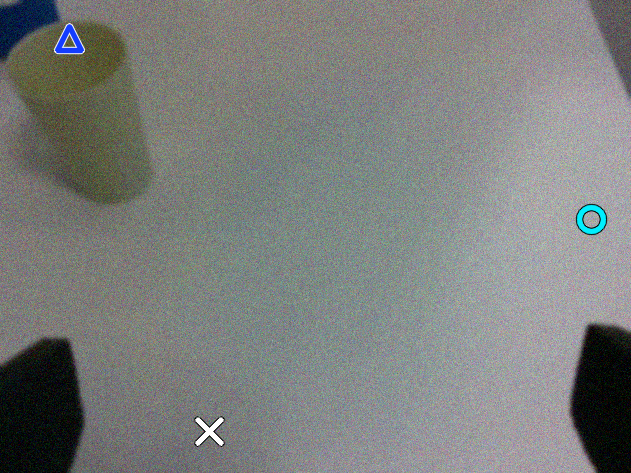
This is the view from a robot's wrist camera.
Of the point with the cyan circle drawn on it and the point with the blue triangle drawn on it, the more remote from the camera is the point with the cyan circle drawn on it.
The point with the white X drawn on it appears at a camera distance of 35.4 centimetres.
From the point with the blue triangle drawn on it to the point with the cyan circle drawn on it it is 39.6 centimetres.
